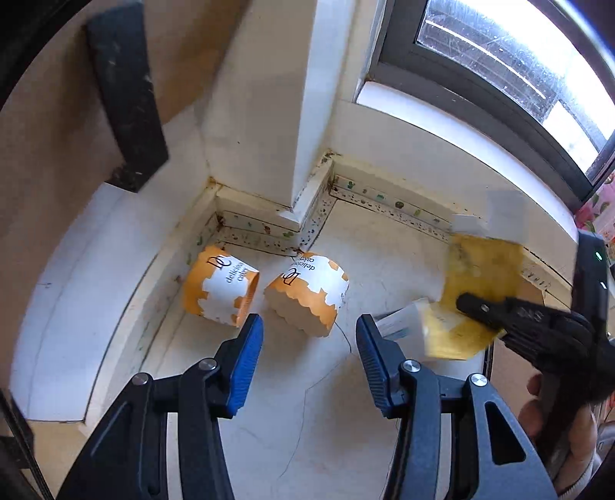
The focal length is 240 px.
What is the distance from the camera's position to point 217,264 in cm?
15.3

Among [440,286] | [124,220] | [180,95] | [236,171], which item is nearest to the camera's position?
[180,95]

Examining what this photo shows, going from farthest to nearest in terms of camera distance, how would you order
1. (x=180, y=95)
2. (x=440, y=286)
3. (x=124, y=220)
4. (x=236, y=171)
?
(x=440, y=286), (x=236, y=171), (x=124, y=220), (x=180, y=95)

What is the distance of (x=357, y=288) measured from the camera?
212 millimetres

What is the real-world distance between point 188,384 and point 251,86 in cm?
14.7

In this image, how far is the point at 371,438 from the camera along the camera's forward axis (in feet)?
0.484

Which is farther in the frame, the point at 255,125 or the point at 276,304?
the point at 276,304

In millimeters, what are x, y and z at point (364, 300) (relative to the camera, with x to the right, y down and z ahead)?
(52, 36, 206)

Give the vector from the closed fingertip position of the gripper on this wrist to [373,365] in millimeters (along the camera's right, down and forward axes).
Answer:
(26, 6, -48)

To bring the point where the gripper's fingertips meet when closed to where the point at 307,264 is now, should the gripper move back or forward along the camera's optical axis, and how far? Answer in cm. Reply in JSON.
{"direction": "forward", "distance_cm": 3.3}

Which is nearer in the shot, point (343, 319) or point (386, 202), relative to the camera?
point (343, 319)

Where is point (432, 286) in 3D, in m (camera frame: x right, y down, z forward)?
(0.130, 0.027, 0.219)

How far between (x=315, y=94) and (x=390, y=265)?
0.557 feet

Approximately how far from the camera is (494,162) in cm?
16.7

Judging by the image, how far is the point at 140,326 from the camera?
0.496ft

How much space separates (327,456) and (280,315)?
0.413 ft

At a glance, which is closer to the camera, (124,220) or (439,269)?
(124,220)

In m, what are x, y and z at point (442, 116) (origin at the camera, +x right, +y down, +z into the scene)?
(0.146, -0.155, 0.189)

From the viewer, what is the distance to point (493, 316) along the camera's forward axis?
12.6 cm

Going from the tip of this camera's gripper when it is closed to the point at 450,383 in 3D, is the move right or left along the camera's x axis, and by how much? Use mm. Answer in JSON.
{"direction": "right", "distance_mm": 53}

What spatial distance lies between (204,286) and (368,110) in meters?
0.207

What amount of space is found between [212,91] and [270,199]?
0.101 meters

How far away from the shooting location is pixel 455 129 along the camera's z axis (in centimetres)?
17.9

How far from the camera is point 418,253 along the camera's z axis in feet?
0.779

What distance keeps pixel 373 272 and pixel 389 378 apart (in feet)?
0.520

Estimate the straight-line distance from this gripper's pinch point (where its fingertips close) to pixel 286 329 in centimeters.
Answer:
6.3

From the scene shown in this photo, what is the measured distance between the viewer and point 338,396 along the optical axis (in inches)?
6.47
